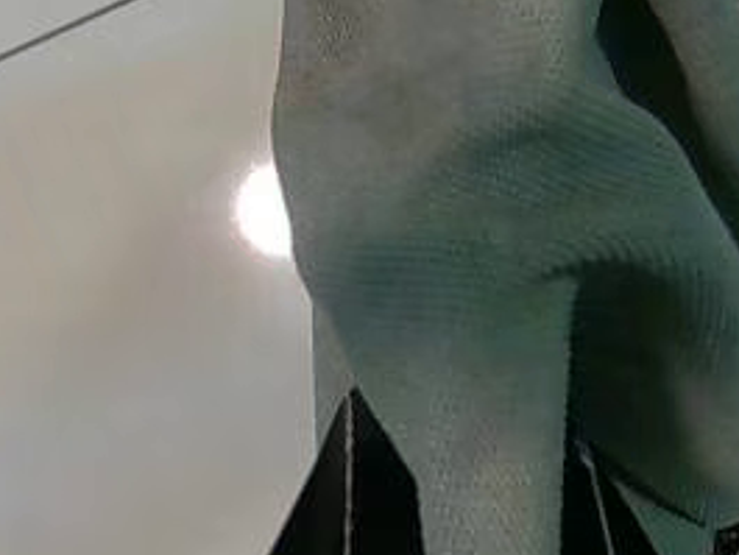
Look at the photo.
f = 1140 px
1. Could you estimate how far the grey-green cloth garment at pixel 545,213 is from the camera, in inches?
3 in
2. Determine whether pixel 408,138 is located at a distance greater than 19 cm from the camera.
no
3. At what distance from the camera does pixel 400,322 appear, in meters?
0.08 m
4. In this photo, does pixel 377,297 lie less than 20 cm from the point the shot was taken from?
yes
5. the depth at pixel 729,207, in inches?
4 in
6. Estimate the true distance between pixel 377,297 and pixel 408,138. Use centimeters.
1 cm
